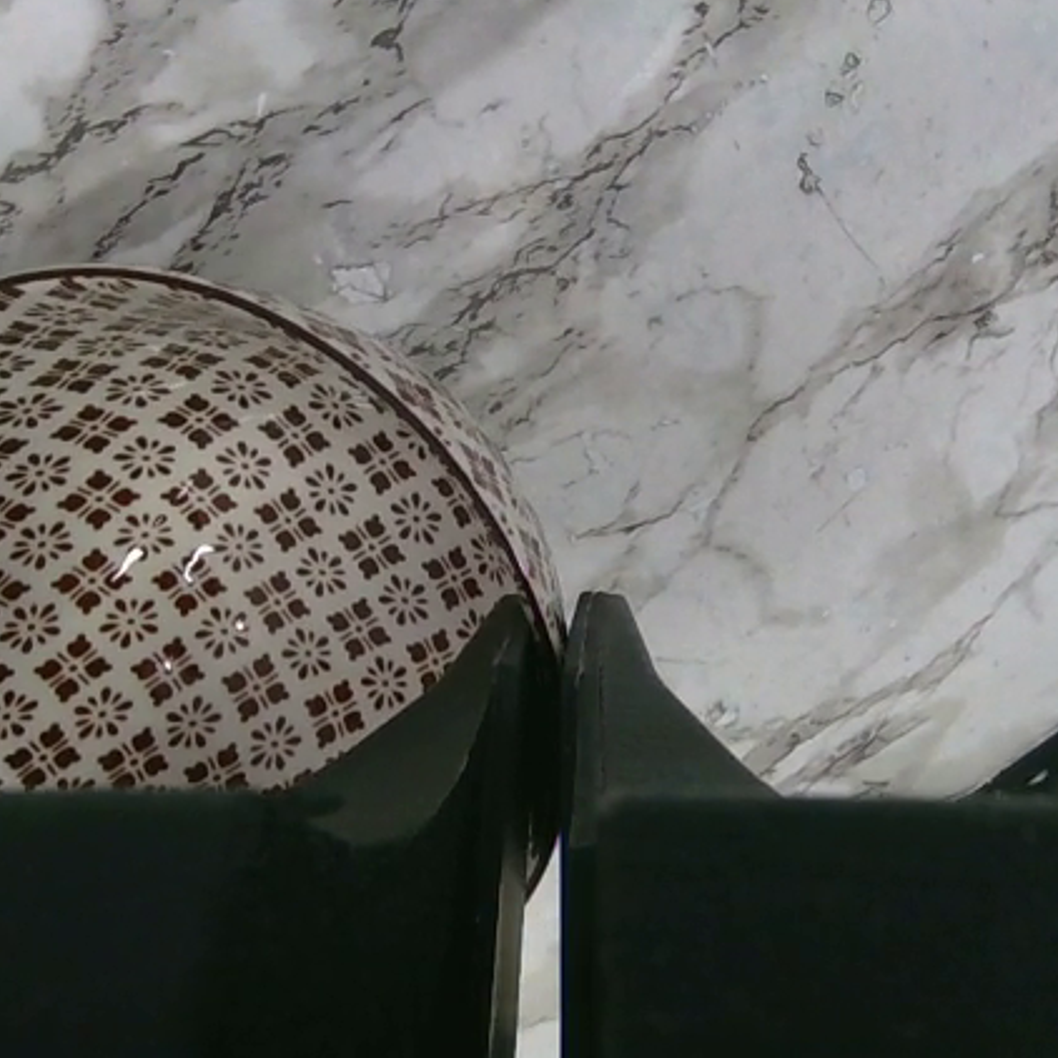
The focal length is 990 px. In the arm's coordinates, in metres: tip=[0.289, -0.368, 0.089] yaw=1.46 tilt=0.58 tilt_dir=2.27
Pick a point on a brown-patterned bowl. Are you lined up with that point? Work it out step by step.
Brown-patterned bowl: at (161, 532)
Where the gripper would land: (430, 442)
Offset right in the image: about -0.053 m
Offset up in the image: about 0.001 m
Image right, in the arm's axes = (cos(yaw), sin(yaw)) = (cos(1.46), sin(1.46)) = (0.111, 0.994)
Image up, in the arm's axes = (-sin(yaw), cos(yaw)) = (-0.994, 0.111)
Move = offset right * image right + offset up * image up = -0.053 * (0.111, 0.994) + 0.001 * (-0.994, 0.111) = (-0.007, -0.053) m
Goal = tip + move = (0.289, -0.368) + (-0.007, -0.053) = (0.282, -0.421) m
Length of the move = sqrt((-0.007)^2 + (-0.053)^2) = 0.053 m
Lined up (within 0.02 m)? 0.053 >= 0.02, so no
